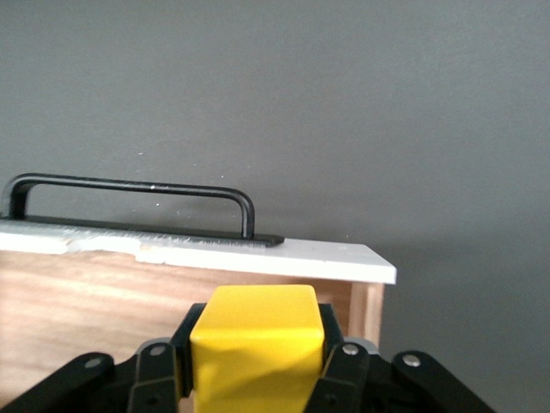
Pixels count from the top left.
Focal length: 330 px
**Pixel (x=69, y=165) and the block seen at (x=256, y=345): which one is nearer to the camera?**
block seen at (x=256, y=345)

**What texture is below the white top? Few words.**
Light wood grain

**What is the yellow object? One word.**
Block

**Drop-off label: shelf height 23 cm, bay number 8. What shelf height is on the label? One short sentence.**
The shelf height is 23 cm.

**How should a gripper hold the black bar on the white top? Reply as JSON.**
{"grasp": "close the fingers around the middle of the raised bar", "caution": "avoid hitting the white surface below"}

